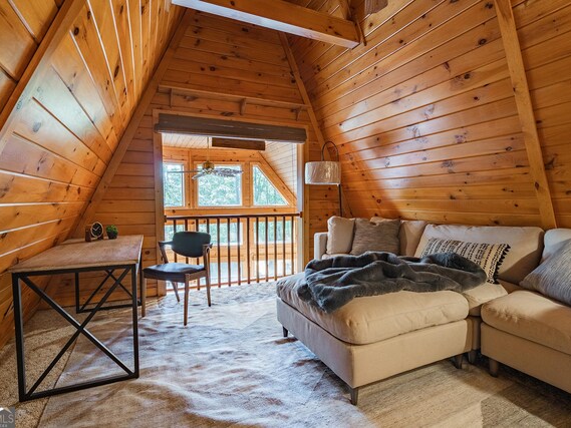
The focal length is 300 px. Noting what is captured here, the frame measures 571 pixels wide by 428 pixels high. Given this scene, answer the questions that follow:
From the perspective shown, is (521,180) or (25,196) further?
(521,180)

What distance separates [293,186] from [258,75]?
323 cm

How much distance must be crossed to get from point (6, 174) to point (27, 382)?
1431 mm

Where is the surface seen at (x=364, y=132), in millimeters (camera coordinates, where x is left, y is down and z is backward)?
(-874, -905, -3417)

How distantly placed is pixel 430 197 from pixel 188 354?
273 cm

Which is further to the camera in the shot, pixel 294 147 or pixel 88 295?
pixel 294 147

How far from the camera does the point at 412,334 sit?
179 cm

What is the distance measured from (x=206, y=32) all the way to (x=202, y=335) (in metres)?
3.13

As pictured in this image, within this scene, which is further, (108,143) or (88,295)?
(88,295)

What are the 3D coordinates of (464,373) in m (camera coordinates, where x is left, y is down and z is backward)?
(-1.11, 1.00, -1.95)

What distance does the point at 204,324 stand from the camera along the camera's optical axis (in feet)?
8.76

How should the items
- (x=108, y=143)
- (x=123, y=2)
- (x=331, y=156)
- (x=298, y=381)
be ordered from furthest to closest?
(x=331, y=156) → (x=108, y=143) → (x=298, y=381) → (x=123, y=2)

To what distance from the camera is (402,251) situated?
3.31m

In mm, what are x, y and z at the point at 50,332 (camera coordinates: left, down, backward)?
(1949, 981, -2426)

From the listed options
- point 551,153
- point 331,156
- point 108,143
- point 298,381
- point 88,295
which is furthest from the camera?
point 331,156

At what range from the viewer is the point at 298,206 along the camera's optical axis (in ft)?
13.7

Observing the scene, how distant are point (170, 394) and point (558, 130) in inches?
114

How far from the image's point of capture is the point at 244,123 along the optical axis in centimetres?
362

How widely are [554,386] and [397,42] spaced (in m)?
2.55

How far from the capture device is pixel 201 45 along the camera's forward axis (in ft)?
10.9

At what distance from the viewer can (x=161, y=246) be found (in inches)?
124

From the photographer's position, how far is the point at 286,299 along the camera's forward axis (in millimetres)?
2245

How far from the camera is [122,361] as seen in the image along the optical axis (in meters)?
2.03
